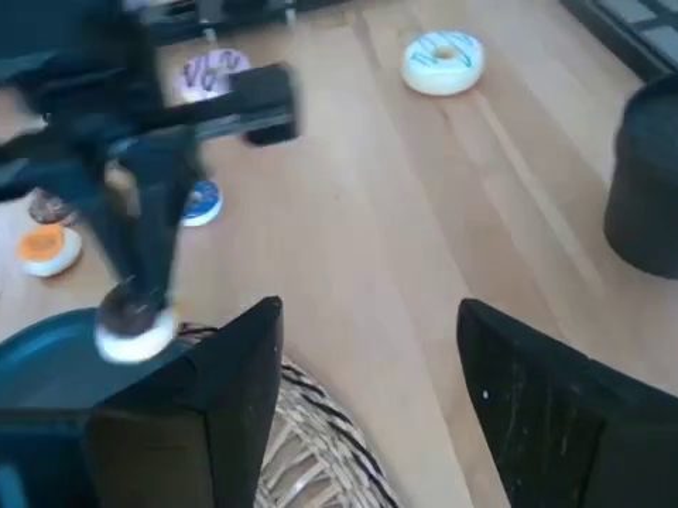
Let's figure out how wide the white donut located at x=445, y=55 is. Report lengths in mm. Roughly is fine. 80 mm
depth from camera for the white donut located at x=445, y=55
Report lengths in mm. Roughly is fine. 466 mm
